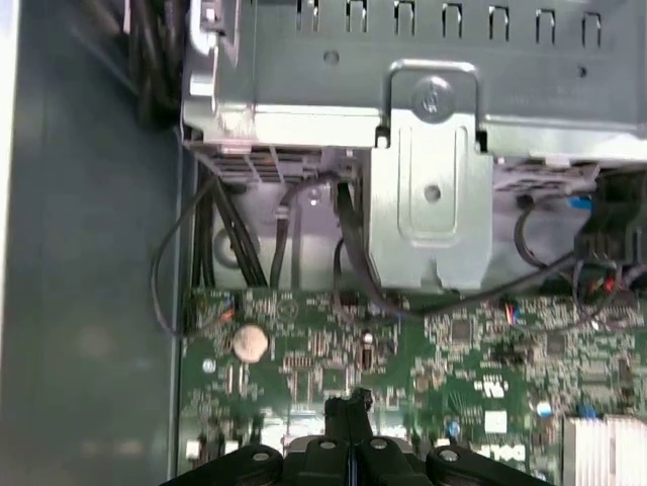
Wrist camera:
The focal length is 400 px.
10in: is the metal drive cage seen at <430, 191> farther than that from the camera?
no
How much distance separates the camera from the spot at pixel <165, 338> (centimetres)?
21.4cm
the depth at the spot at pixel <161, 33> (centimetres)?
13.0cm
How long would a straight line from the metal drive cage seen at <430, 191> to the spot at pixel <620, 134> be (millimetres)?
83mm
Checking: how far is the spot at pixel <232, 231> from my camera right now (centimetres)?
24.2cm
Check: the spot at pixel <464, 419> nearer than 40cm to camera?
yes
